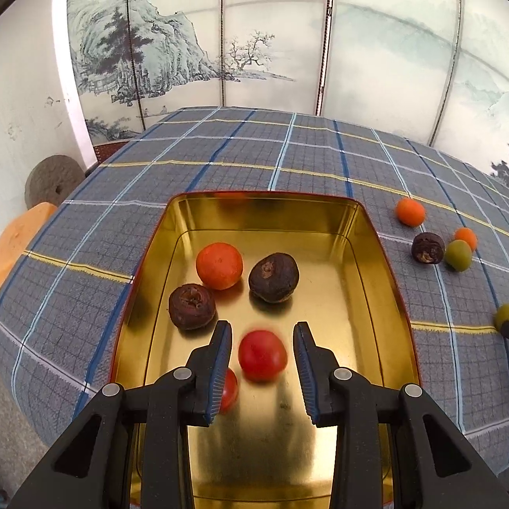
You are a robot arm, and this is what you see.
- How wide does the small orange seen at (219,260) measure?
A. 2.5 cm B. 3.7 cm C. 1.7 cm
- B.
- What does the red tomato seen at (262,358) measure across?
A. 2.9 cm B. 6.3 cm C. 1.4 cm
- A.
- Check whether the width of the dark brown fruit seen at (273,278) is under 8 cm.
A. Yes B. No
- A.
